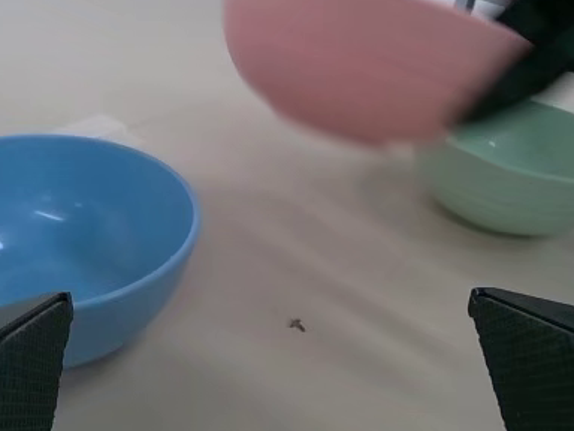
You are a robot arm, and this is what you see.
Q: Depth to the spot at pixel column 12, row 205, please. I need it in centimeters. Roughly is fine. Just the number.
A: 27
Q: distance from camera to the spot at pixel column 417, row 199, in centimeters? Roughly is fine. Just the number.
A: 38
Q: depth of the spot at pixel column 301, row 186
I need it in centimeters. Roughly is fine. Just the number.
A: 37
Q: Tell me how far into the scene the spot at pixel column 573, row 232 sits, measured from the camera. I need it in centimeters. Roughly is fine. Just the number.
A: 38
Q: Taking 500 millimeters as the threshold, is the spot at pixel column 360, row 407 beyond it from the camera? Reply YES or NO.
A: NO
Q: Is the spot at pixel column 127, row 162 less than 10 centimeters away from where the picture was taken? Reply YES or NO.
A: NO
